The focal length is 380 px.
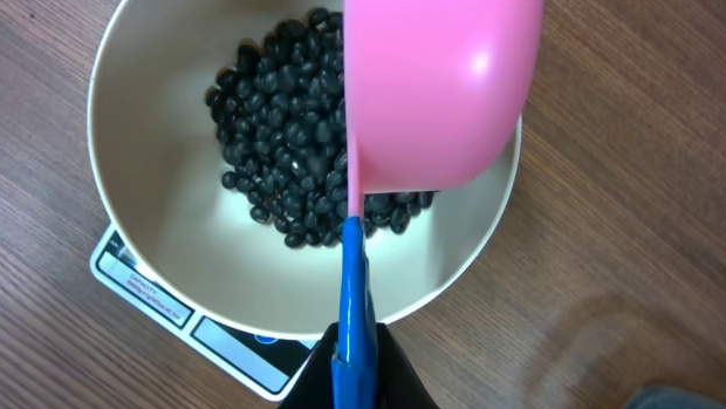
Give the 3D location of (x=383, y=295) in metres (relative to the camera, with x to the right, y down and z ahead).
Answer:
(0.009, 0.040, 0.167)

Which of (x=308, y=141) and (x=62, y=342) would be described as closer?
(x=308, y=141)

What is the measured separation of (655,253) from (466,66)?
0.825 feet

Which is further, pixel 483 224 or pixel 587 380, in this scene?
pixel 587 380

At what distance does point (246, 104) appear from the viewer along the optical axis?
19.8 centimetres

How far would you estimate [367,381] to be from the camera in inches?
2.55

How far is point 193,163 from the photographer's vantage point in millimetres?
195

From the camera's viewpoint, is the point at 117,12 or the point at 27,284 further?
the point at 27,284

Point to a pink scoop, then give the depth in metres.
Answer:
[440, 86], 0.088 metres

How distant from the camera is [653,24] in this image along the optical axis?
0.817 feet

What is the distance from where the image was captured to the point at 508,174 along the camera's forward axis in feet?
0.487

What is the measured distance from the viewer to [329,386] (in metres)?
0.063

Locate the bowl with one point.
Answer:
(120,227)

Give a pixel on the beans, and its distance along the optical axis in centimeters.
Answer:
(283, 133), 19.5 centimeters

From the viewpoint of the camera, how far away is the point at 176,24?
164 millimetres

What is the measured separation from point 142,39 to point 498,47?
144mm

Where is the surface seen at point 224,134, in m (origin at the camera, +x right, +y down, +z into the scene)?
(-0.074, -0.037, 0.200)

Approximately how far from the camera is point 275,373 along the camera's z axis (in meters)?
0.238

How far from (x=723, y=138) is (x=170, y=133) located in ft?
1.121

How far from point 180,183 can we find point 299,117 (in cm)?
6.7
